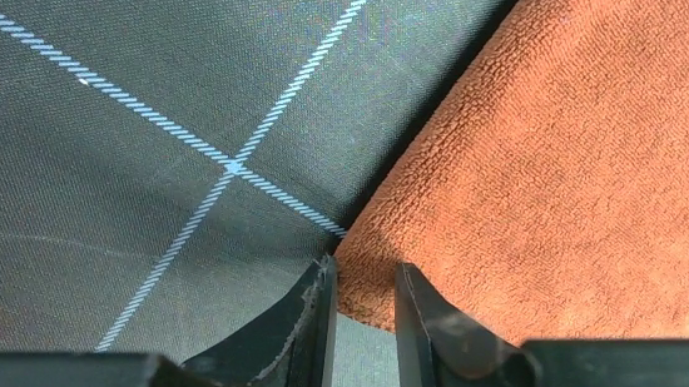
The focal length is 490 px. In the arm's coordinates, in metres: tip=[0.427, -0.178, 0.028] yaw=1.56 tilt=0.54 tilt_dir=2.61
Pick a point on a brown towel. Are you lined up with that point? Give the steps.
Brown towel: at (584, 193)
Where the gripper would land: (360, 261)
Gap right in the picture: about 0.083 m
Gap up in the picture: about 0.013 m
Picture right, in the arm's axes = (cos(yaw), sin(yaw)) = (cos(1.56), sin(1.56)) = (0.011, 1.000)
Picture up, in the arm's axes = (-sin(yaw), cos(yaw)) = (-1.000, 0.011)
Move = gap right * picture right + gap up * picture up = 0.083 * (0.011, 1.000) + 0.013 * (-1.000, 0.011) = (-0.012, 0.083) m
Target = tip + move = (0.427, -0.178) + (-0.012, 0.083) = (0.415, -0.095) m
Distance to move = sqrt((-0.012)^2 + 0.083^2) = 0.084 m
Lined up (within 0.02 m)? 0.084 >= 0.02, so no
